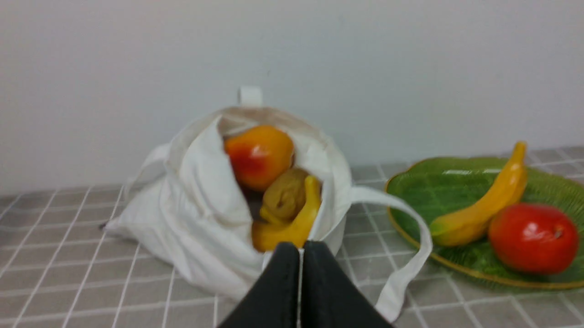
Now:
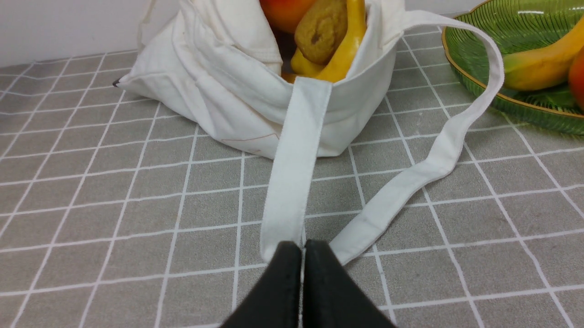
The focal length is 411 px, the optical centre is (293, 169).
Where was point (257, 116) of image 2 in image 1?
[230, 271]
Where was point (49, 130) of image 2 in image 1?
[34, 268]
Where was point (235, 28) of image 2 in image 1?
[215, 196]
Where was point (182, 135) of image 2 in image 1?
[160, 277]
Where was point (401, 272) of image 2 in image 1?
out of view
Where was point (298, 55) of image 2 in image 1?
[266, 208]
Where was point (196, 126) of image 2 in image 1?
[173, 268]
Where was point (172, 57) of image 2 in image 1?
[158, 212]
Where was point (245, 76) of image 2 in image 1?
[222, 242]
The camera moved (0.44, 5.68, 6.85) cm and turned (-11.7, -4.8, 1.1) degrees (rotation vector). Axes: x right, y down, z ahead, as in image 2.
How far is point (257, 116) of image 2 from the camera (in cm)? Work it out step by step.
Match in image 1: (230, 271)
Lens distortion: small
Without the rotation = (230, 271) rotated by (11.7, 4.8, -1.1) degrees = (267, 185)
Disparity in y = 185 − 116 = 69 px
Pixels from centre = 185 − 169 = 16 px
Depth = (focal length × move down − pixels from centre × move ahead) ÷ disparity = (411 × 5.68 − 16 × 6.85) ÷ 69 = (2334.48 − 109.6) ÷ 69 = 2224.88 ÷ 69 = 32.2 cm
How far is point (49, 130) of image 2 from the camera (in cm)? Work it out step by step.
Match in image 1: (34, 268)
Lens distortion: small
Without the rotation = (34, 268) rotated by (11.7, 4.8, -1.1) degrees = (87, 184)
Disparity in y = 184 − 130 = 54 px
Pixels from centre = 184 − 169 = 15 px
Depth = (focal length × move down − pixels from centre × move ahead) ÷ disparity = (411 × 5.68 − 15 × 6.85) ÷ 54 = (2334.48 − 102.75) ÷ 54 = 2231.73 ÷ 54 = 41.3 cm
